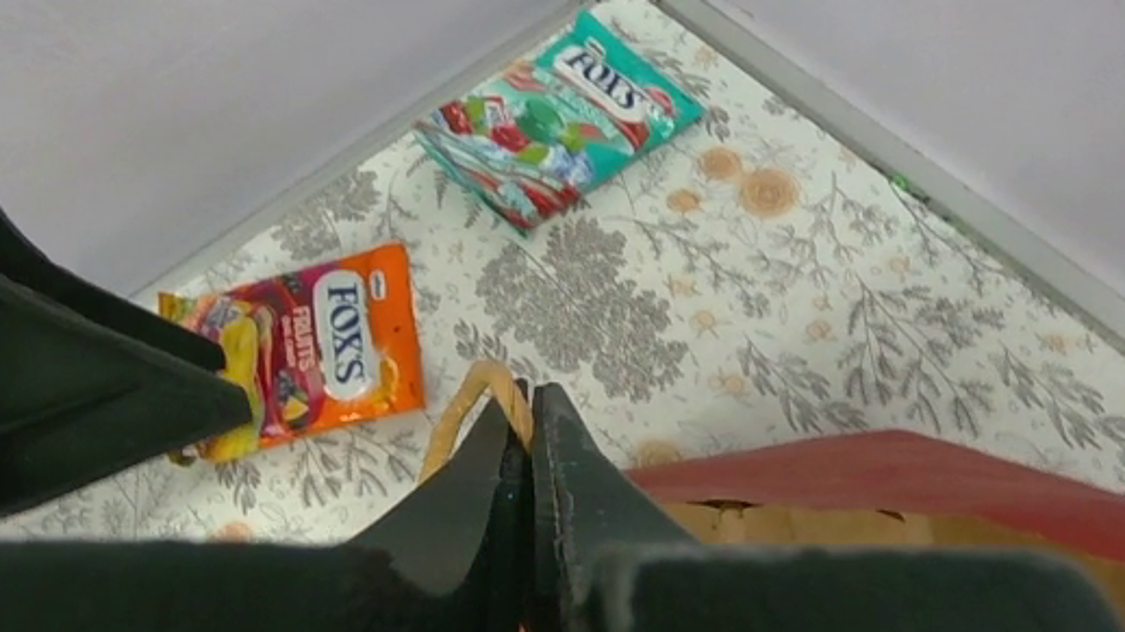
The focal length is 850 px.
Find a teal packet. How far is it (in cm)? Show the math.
Position in the image: (544, 131)
Edge pixels: (462, 185), (647, 62)
Span in pixels = sqrt((647 - 462)**2 + (185 - 62)**2) = 222 px
Physical span ~ 16.4 cm
Depth = focal length * physical span / span in pixels = 850 * 16.4 / 222 = 62.8 cm
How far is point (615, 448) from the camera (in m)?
0.502
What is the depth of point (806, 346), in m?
0.510
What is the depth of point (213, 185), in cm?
66.1
